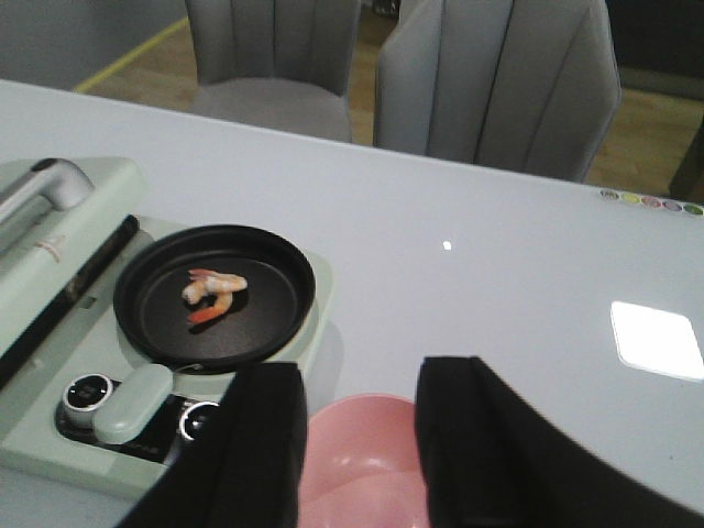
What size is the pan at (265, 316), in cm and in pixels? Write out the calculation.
Real size ≈ 16.1 cm
Edge pixels: (113, 298), (312, 298)
Size in pixels = 312 - 113 = 199 px
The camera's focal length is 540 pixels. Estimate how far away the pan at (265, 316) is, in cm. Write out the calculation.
Distance from the camera = focal length × real size / size in pixels = 540 × 16.1 / 199 = 43.7 cm
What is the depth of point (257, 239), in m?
0.521
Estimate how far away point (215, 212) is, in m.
0.671
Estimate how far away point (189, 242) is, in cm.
51.1
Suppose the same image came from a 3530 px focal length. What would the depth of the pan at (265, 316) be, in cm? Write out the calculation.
Distance from the camera = focal length × real size / size in pixels = 3530 × 16.1 / 199 = 285.6 cm
